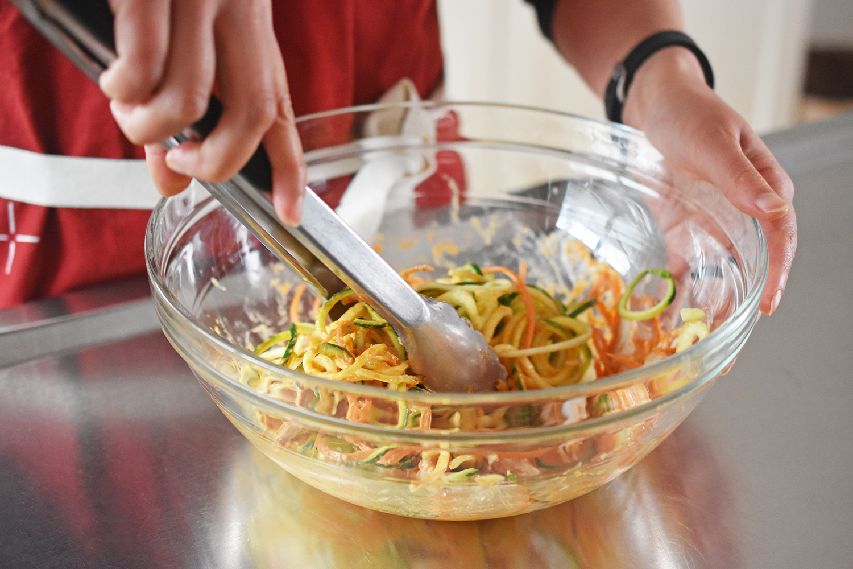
1. What is the distance between the camera and the black wristwatch at [639, 59]? Give it in millimetres. Format: JSON
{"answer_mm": 501}
